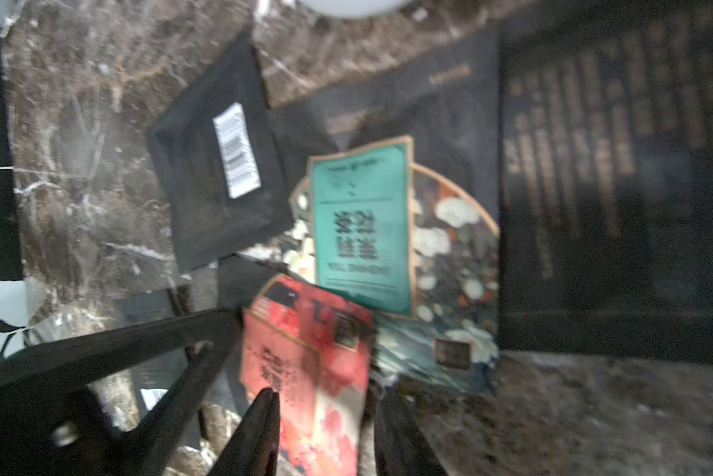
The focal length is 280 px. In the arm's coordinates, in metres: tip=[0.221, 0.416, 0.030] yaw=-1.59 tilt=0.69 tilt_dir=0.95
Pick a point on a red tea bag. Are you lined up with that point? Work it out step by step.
Red tea bag: pixel (307, 348)
Where the gripper would land if lowered vertically: (337, 382)
Error right in the picture ~ -0.014 m
Error up in the picture ~ 0.008 m
Picture right, in the arm's axes = (cos(yaw), sin(yaw)) = (cos(-1.59), sin(-1.59)) = (-0.019, -1.000)
Picture up, in the arm's axes = (-sin(yaw), cos(yaw)) = (1.000, -0.019)
Move = error right * picture right + error up * picture up = -0.014 * (-0.019, -1.000) + 0.008 * (1.000, -0.019) = (0.008, 0.014) m
Goal = tip + move = (0.221, 0.416) + (0.008, 0.014) = (0.229, 0.430) m
Distance to move = sqrt(0.008**2 + 0.014**2) = 0.016 m
Lined up (within 0.02 m)? 0.016 < 0.02, so yes
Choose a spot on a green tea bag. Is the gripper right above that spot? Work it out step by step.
Green tea bag: pixel (360, 231)
Where the gripper would land if lowered vertically: (337, 382)
Error right in the picture ~ 0.008 m
Error up in the picture ~ 0.052 m
Picture right, in the arm's axes = (cos(yaw), sin(yaw)) = (cos(-1.59), sin(-1.59)) = (-0.019, -1.000)
Picture up, in the arm's axes = (-sin(yaw), cos(yaw)) = (1.000, -0.019)
Move = error right * picture right + error up * picture up = 0.008 * (-0.019, -1.000) + 0.052 * (1.000, -0.019) = (0.052, -0.009) m
Goal = tip + move = (0.221, 0.416) + (0.052, -0.009) = (0.273, 0.407) m
Distance to move = sqrt(0.052**2 + (-0.009)**2) = 0.053 m
Lined up (within 0.02 m)? 0.053 >= 0.02, so no
